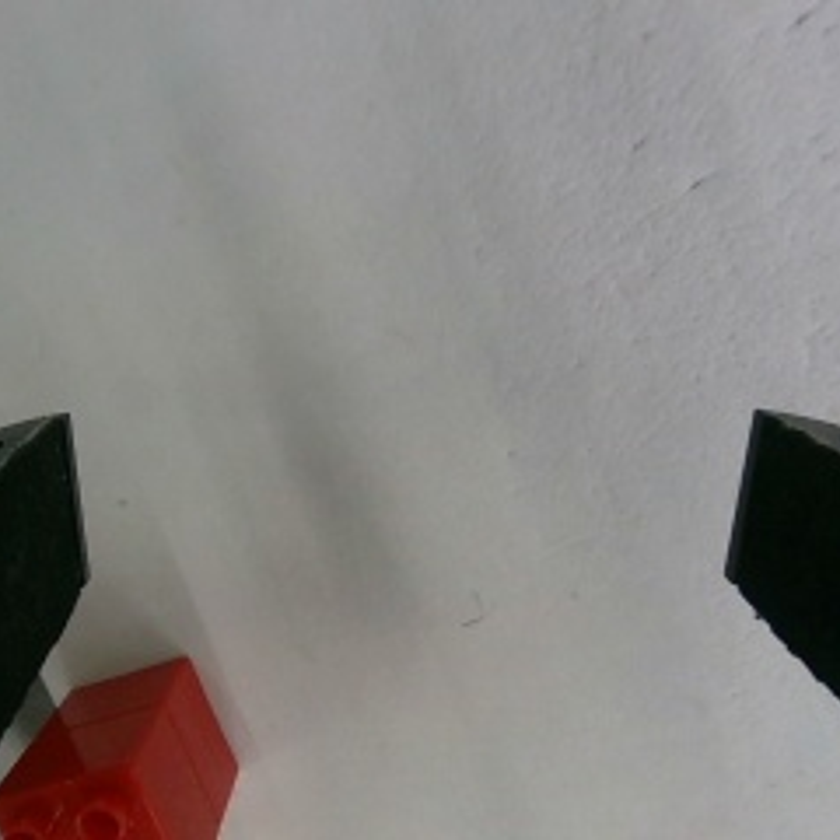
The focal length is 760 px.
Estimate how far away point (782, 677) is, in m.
0.163
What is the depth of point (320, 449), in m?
0.159
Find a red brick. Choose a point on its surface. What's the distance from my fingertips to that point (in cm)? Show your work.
Where the fingertips would meet: at (384, 463), depth ≈ 11.2 cm
Red brick: at (117, 778), depth ≈ 13.6 cm
Forward = object depth − fingertip depth = 13.6 − 11.2 = 2.4 cm
Right of the fingertips ≈ -4.6 cm
Down from the fingertips ≈ 5.8 cm
Straight-line distance = √(forward² + right² + down²) = √(2.4² + (-4.6)² + 5.8²) = 7.8 cm
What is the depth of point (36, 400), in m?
0.162
